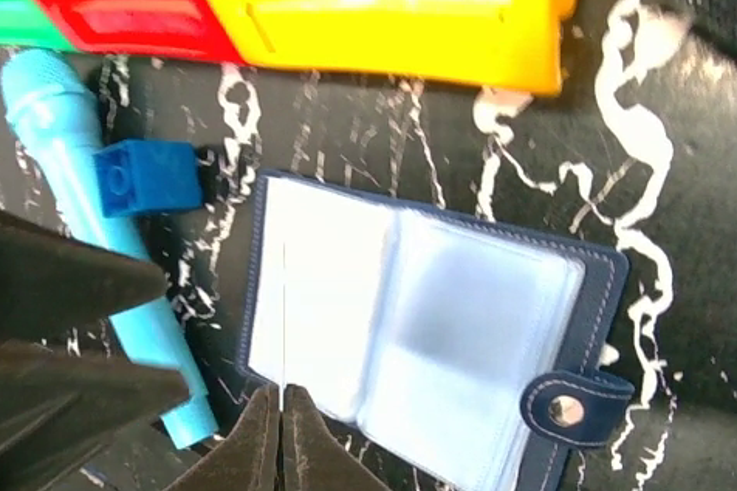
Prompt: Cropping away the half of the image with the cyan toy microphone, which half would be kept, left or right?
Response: Right

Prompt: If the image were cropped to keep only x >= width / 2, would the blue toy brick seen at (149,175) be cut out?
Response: Yes

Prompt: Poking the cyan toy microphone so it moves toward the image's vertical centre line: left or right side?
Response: Left

